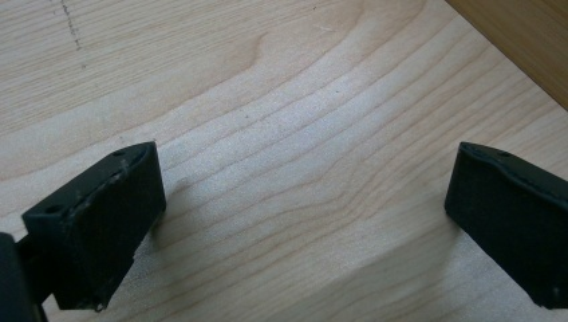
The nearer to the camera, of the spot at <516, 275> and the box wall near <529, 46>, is the spot at <516, 275>.
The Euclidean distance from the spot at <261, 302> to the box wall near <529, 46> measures 0.132m.
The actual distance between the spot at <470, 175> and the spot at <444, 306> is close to 0.039m.
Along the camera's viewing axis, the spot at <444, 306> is 0.083m out.
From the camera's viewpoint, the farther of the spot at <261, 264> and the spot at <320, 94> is the spot at <320, 94>.
